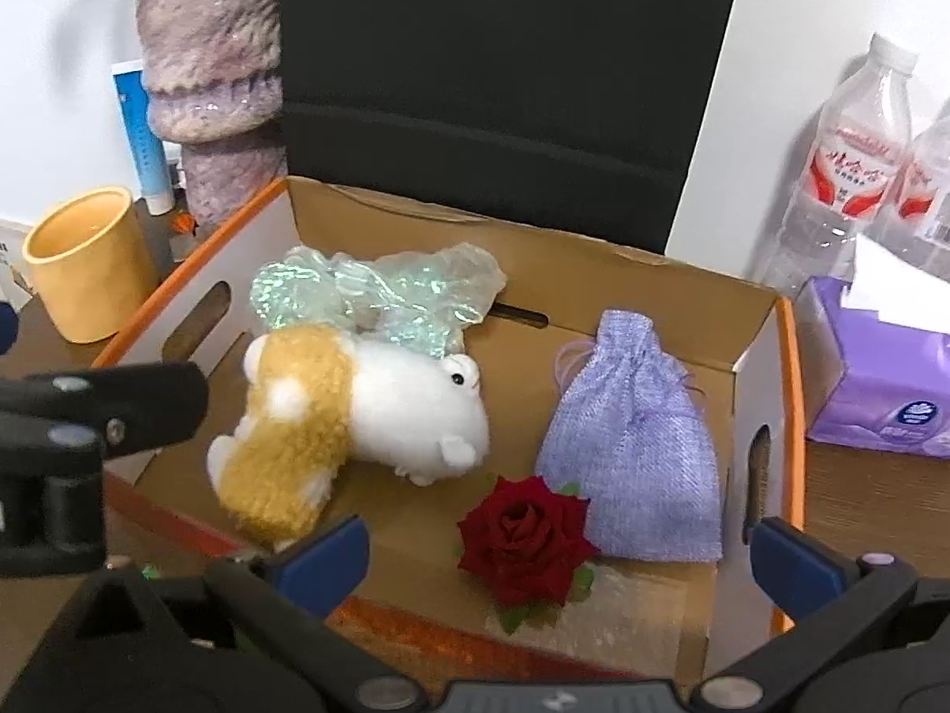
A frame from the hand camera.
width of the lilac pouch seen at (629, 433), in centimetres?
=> 8.5 cm.
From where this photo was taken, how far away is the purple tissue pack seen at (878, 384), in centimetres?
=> 30.4 cm.
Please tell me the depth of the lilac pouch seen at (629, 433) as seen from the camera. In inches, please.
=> 12.1 in.
